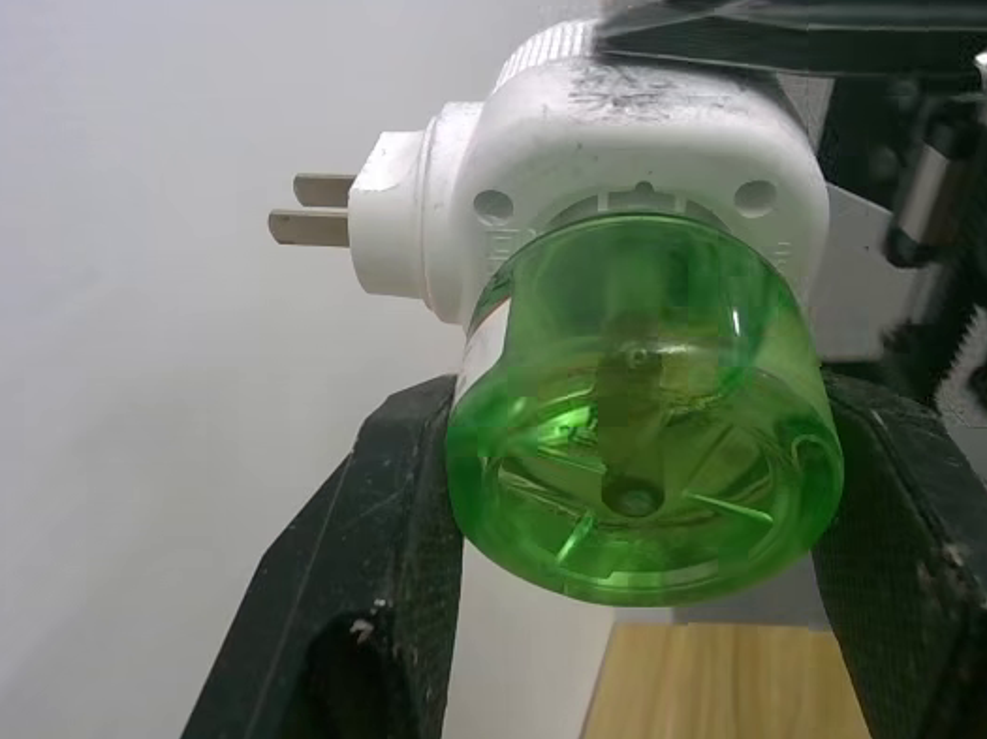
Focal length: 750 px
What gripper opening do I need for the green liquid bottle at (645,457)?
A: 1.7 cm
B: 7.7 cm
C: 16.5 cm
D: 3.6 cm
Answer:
D
